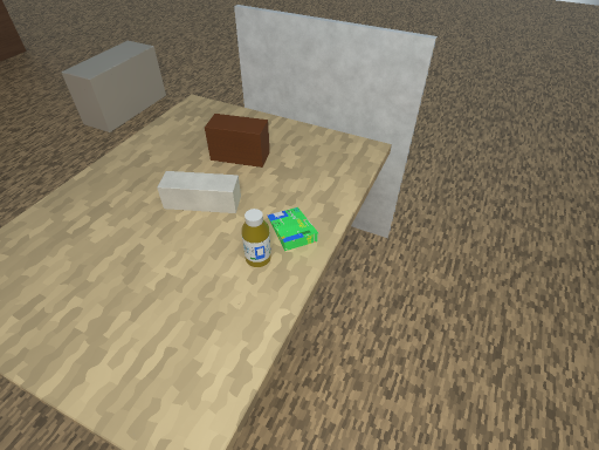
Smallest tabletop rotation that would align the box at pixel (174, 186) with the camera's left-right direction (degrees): 5
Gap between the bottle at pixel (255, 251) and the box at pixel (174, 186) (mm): 106
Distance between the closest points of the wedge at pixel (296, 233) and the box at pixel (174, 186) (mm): 65
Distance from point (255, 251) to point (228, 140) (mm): 329
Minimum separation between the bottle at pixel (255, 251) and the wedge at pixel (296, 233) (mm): 27
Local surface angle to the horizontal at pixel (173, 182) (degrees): 2
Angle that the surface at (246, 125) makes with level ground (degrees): 1
